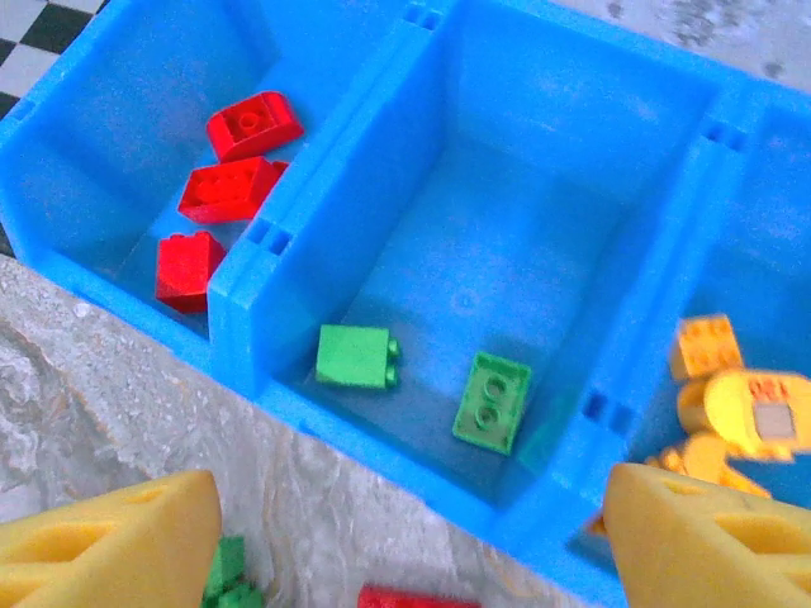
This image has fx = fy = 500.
Someone faces the lens and wants the orange-yellow brick at (705,348). Starting from the green lego at (491,411), which way should they reach, their left or right?
left
Does the green brick at (229,556) come after or before the image centre in a right-to-left scan?
after
Reading this photo right to left, which comes first, the green brick at (229,556) or the orange-yellow brick at (705,348)?
the orange-yellow brick
